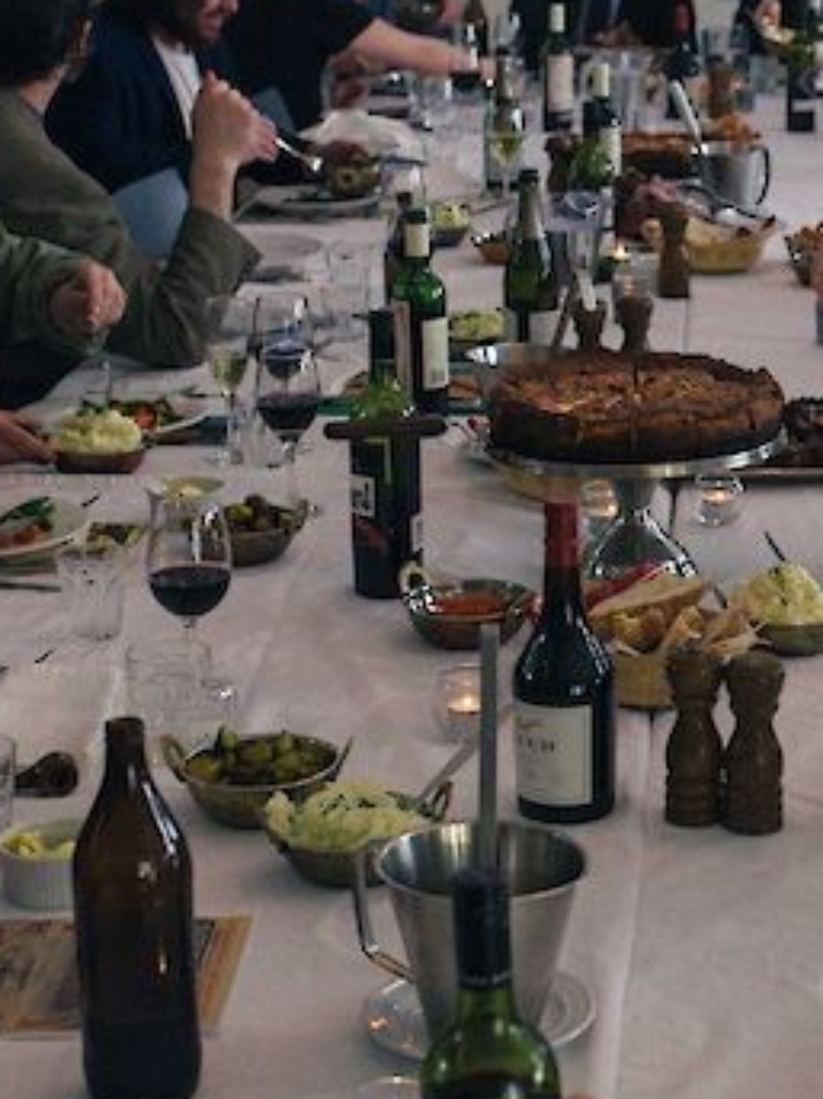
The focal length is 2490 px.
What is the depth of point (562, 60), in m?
5.592
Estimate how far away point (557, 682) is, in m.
1.875
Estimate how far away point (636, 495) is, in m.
2.445
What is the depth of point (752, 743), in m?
1.895
